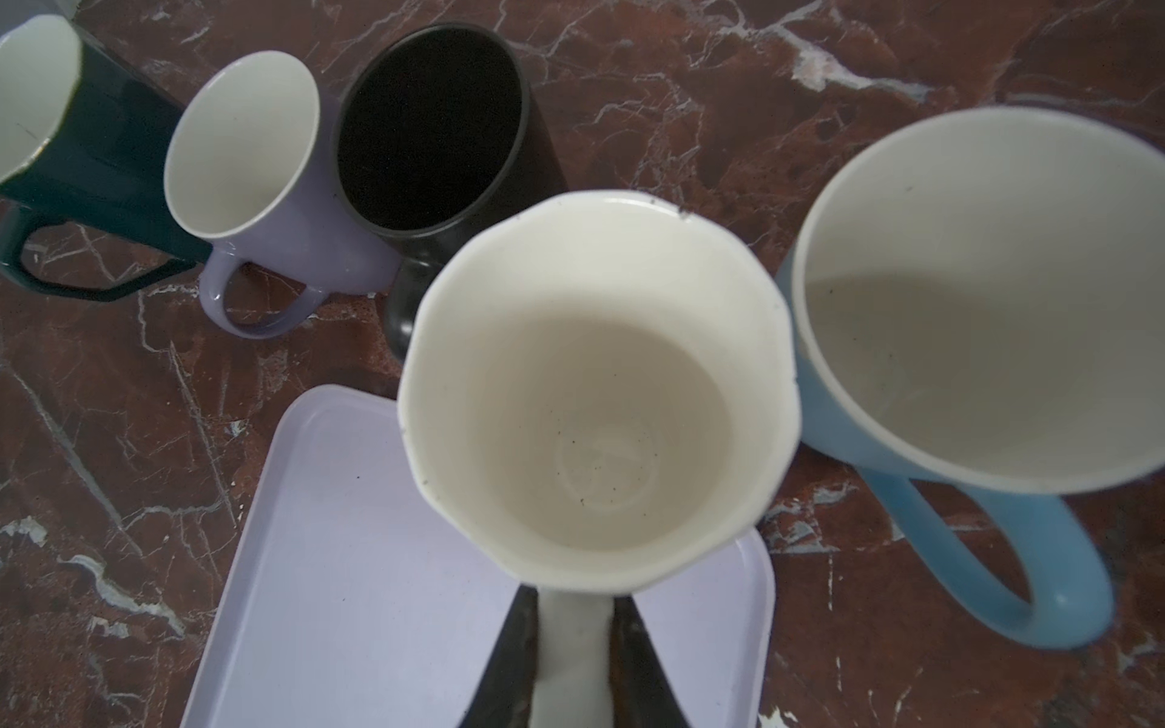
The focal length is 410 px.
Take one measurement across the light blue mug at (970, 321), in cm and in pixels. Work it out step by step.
True size: about 12.2 cm
Endpoints: (970, 110), (970, 612)
Size in the image = 612 - 110 = 502 px
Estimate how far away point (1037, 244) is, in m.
0.109
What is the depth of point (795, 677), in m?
0.171
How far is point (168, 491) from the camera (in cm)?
26.8
